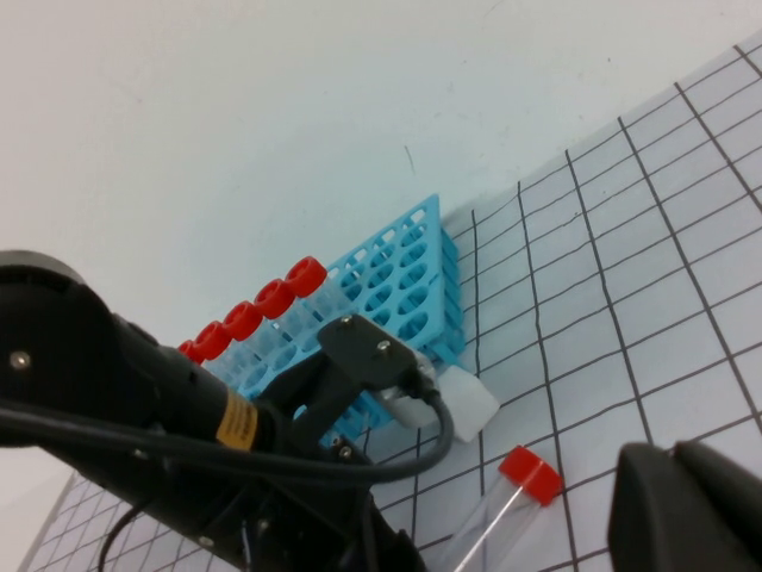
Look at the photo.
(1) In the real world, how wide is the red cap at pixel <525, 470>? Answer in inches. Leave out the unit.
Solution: 0.6
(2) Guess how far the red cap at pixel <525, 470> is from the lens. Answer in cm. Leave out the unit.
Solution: 34.3
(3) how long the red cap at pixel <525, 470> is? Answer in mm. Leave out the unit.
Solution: 29
